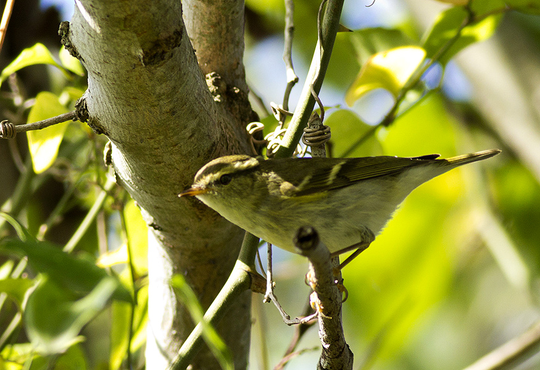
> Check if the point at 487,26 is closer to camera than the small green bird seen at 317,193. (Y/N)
N
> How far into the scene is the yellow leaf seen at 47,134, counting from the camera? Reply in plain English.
Somewhere near 24.4 cm.
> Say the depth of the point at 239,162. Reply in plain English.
Looks like 23.2 cm.
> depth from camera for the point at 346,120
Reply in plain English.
Approximately 25.9 cm.
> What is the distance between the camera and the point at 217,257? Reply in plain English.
The camera is 24.7 cm from the point at 217,257.
